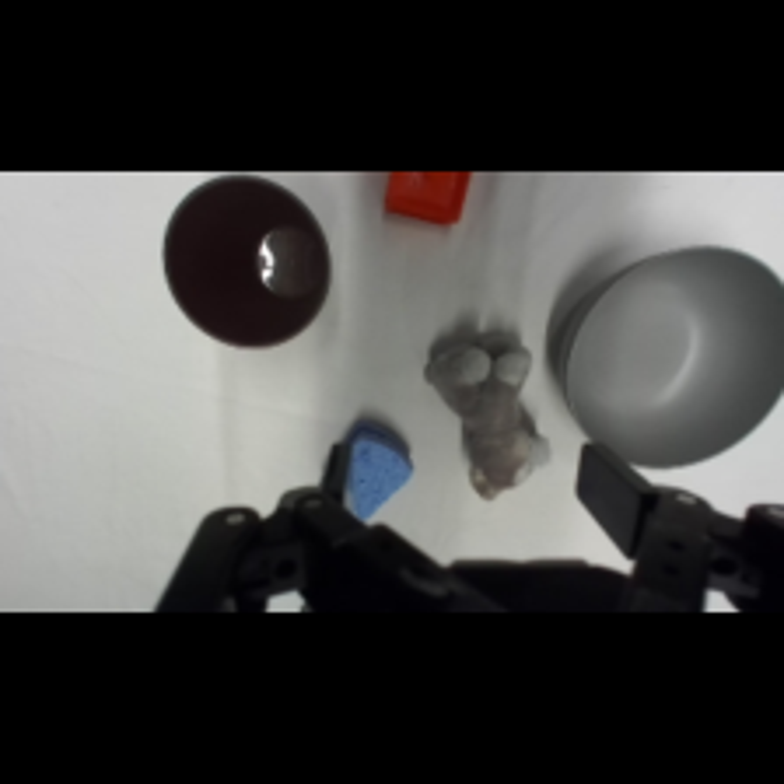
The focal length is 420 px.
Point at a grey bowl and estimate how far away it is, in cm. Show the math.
Location: (673, 362)
Edges: (670, 253), (670, 467)
Size in pixels = 467 − 253 = 214 px
Actual size ≈ 17.5 cm
Distance from the camera = focal length × actual size / size in pixels = 420 × 17.5 / 214 = 34.3 cm
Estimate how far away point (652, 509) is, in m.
0.115
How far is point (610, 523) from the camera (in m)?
0.136
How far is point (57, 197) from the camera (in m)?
0.341
